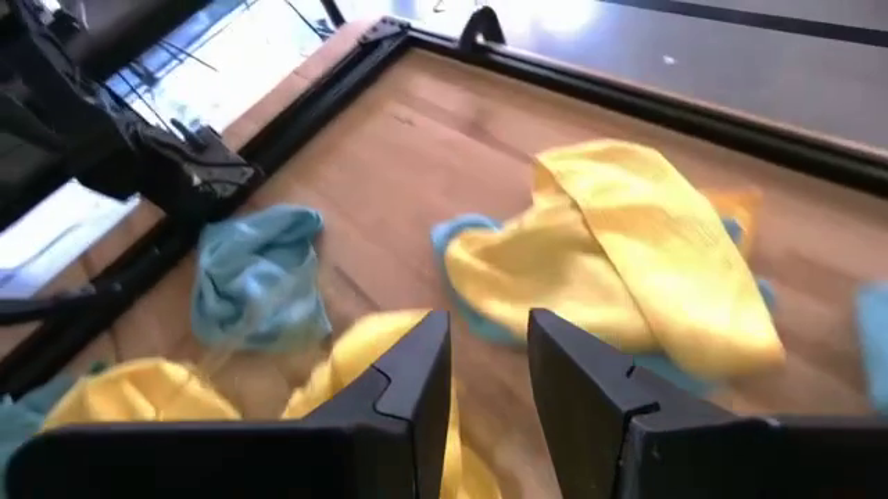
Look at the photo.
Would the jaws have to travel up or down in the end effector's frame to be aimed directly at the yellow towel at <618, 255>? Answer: Down.
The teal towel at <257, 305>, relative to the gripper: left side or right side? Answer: Left.
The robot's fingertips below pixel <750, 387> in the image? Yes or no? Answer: No.
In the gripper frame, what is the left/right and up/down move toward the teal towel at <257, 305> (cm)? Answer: Left: 19.7cm, then down: 14.3cm.
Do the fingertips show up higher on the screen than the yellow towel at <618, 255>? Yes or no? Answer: No.
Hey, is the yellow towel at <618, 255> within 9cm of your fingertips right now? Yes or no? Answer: No.
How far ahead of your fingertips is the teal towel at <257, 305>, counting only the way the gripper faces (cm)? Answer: Roughly 28.3cm.
